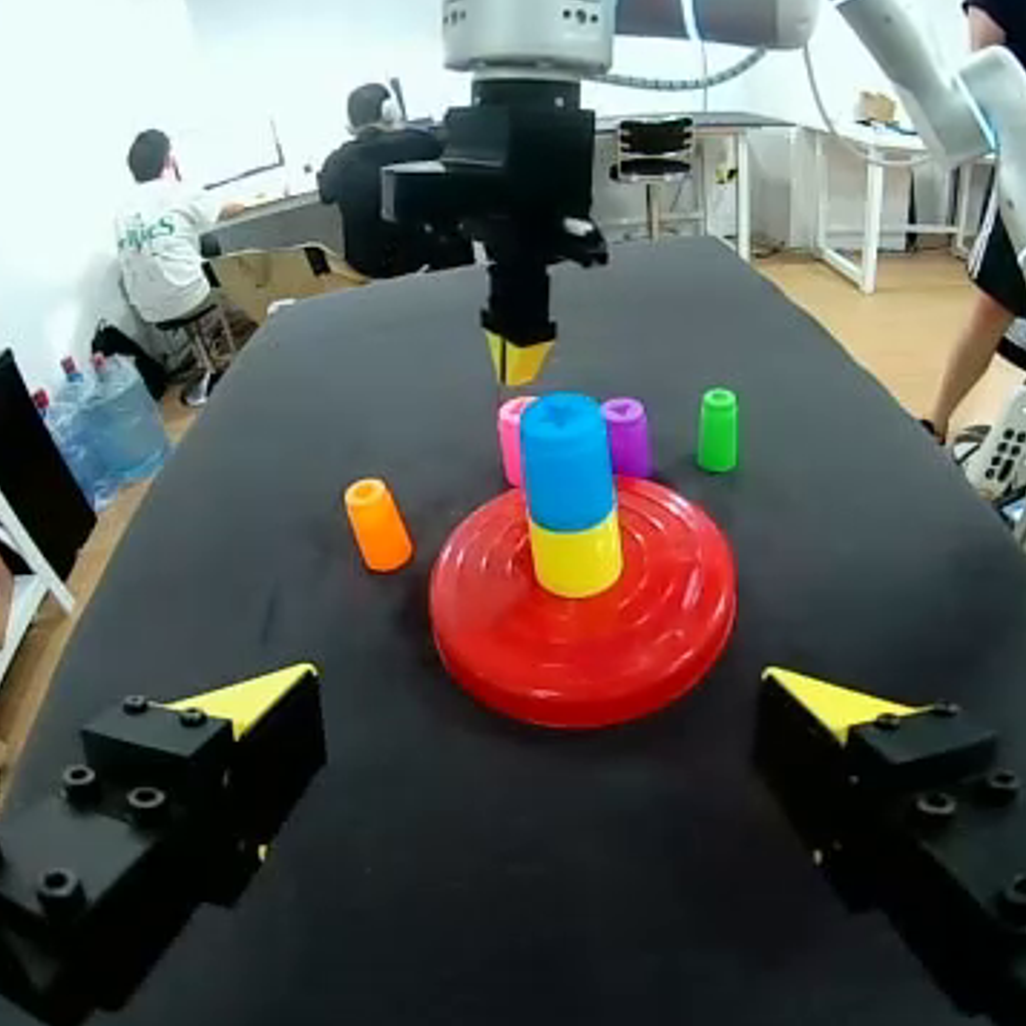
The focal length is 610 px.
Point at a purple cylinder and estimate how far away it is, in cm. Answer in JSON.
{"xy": [627, 426], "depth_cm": 38.6}
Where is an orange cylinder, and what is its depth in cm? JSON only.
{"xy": [383, 541], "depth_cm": 36.6}
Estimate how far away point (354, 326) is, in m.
0.73
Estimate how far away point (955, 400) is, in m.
1.12
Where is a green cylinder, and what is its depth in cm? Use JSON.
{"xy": [717, 406], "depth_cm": 38.6}
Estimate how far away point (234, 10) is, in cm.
229.6
